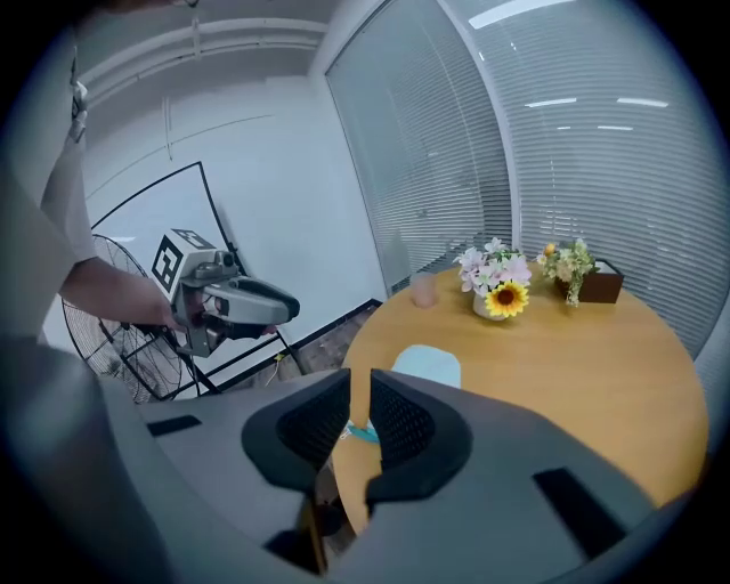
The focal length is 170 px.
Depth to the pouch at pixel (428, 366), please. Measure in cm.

28.4 cm

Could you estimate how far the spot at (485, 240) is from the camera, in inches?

30.6 in

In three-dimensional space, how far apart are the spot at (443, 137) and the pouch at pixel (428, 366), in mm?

1039 mm

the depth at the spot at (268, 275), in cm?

137.7 cm

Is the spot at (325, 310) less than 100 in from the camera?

yes

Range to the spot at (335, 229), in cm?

161.8 cm

